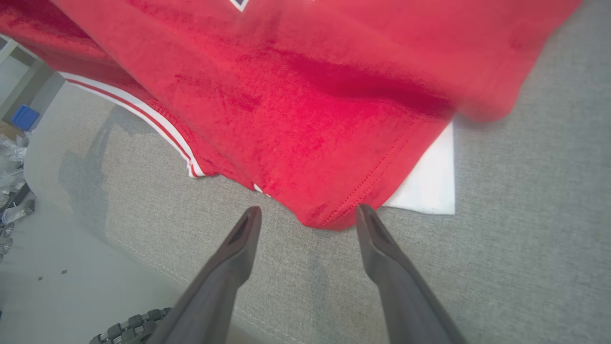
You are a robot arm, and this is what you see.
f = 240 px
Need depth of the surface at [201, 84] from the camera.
17.4 cm

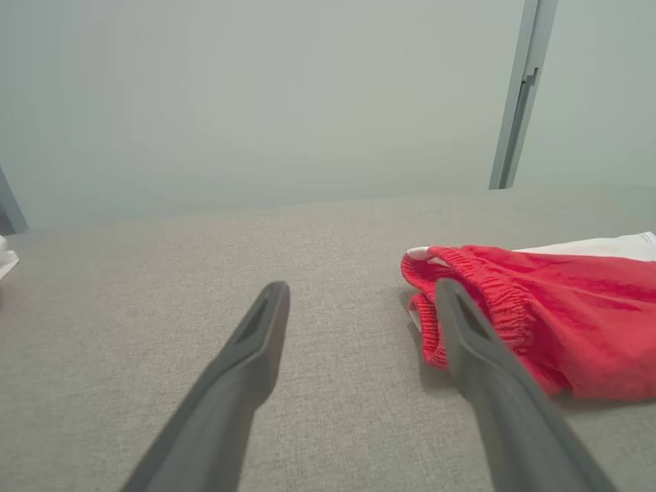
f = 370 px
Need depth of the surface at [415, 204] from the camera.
45.9 cm

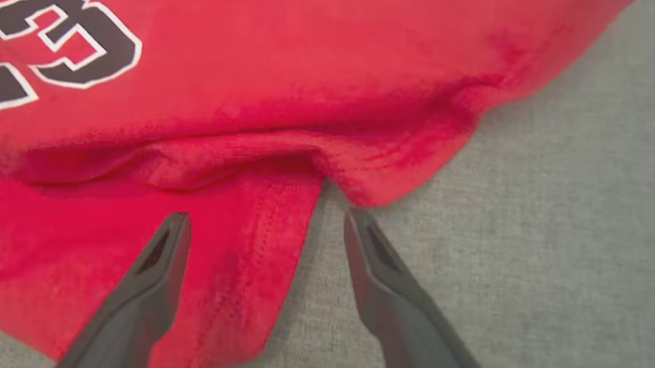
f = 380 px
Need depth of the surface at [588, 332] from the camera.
11.4 cm

